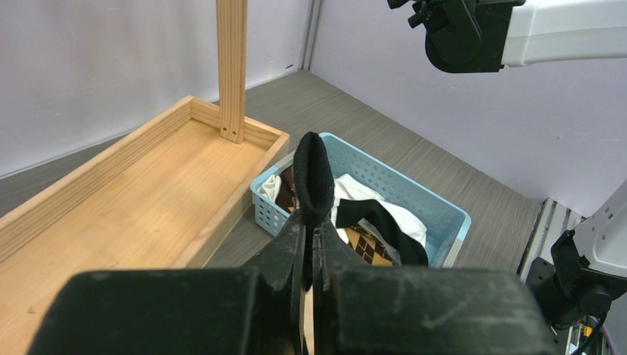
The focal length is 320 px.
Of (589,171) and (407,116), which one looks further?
(407,116)

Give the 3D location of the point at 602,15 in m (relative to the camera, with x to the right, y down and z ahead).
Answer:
(0.224, -0.127, 0.245)

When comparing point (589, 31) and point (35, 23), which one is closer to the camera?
point (589, 31)

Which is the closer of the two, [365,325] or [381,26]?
[365,325]

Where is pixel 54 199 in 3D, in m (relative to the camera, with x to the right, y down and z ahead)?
(-0.362, 0.028, 0.442)

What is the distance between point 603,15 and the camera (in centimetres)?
24.5

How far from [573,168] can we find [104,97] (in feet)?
3.056

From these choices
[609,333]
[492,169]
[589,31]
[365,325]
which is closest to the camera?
[365,325]

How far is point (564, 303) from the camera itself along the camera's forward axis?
44.9 centimetres

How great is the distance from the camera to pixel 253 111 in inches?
29.51

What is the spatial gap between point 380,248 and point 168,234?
331mm

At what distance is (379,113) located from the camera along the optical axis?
84.8 centimetres

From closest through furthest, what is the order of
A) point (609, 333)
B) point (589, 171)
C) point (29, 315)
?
point (29, 315), point (609, 333), point (589, 171)

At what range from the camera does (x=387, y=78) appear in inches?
32.32

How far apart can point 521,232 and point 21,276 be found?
0.808 metres

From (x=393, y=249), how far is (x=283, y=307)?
19.25 inches

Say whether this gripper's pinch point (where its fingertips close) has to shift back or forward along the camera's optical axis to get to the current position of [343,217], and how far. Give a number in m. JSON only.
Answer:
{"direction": "forward", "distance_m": 0.361}

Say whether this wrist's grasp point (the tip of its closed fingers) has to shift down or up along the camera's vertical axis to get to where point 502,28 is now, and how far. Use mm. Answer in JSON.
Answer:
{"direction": "up", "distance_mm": 141}

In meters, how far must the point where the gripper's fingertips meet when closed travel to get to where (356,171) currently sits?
0.457

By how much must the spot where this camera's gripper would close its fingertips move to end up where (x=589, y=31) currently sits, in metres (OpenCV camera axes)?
(0.223, -0.136, 0.103)

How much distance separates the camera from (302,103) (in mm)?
811

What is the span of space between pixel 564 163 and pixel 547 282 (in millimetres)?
314

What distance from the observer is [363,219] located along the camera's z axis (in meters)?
0.530

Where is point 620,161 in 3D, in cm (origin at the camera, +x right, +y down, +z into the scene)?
(58.6, -3.4, 60.2)

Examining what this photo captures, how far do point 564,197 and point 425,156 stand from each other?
306 mm

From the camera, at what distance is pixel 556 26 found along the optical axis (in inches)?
10.03

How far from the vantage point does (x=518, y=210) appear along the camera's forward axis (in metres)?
0.670
